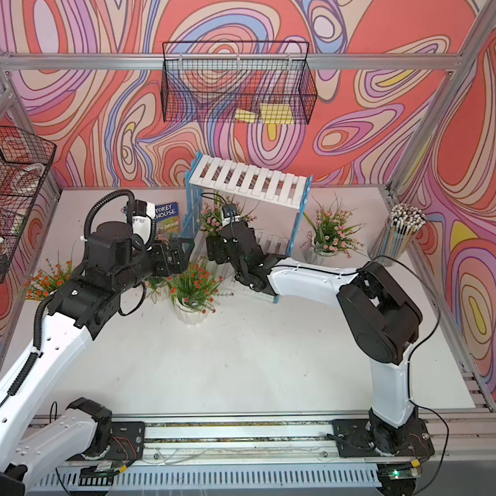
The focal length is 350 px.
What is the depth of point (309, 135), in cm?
112.5
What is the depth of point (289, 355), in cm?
86.5
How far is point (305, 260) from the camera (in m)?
1.037
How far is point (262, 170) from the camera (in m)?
0.885
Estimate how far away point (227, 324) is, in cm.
91.7
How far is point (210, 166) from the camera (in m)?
0.897
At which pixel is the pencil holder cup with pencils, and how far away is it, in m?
(401, 222), 0.903 m
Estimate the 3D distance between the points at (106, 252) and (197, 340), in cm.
47.2
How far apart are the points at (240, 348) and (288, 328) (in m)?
0.132
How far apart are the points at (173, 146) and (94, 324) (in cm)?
74.5
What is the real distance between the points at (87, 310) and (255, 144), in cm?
81.5
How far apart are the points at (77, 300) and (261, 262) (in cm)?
37.5
